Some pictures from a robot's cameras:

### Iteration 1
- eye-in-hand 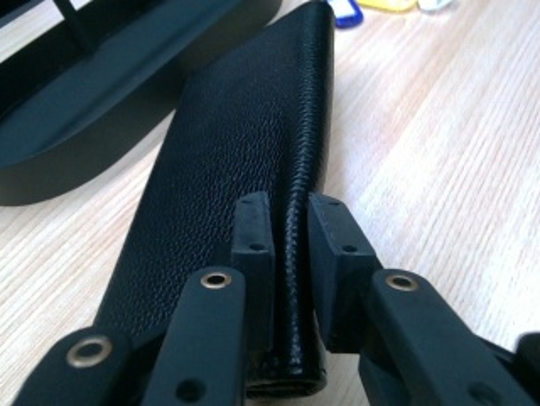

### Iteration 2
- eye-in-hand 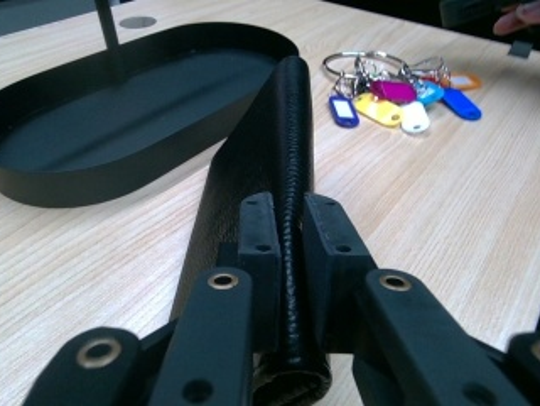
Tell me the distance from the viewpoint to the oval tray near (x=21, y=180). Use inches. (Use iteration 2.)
8.5 inches
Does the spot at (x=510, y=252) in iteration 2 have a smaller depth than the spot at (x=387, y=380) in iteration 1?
No
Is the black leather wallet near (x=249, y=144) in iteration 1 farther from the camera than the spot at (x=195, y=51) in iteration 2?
No
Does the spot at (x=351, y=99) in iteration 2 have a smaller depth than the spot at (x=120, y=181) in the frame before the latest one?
No
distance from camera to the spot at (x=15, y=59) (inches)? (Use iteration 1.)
11.0 inches
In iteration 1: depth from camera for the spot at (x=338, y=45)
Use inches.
9.6 inches
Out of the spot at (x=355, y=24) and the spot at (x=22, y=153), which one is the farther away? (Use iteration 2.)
The spot at (x=355, y=24)
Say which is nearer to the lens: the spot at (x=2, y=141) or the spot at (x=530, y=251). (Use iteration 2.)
The spot at (x=530, y=251)
